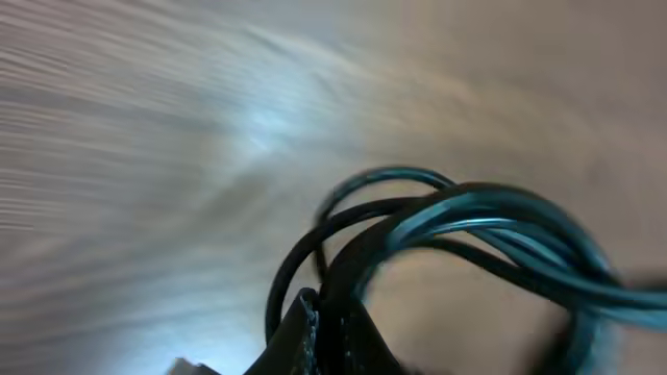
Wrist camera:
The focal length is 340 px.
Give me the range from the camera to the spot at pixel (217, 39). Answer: Somewhere near 0.235 metres.
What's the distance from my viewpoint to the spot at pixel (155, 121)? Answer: Somewhere near 0.228 metres.
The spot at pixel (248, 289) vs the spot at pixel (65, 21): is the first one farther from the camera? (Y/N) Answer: Y.
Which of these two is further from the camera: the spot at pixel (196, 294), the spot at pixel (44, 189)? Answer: The spot at pixel (196, 294) lies farther out.
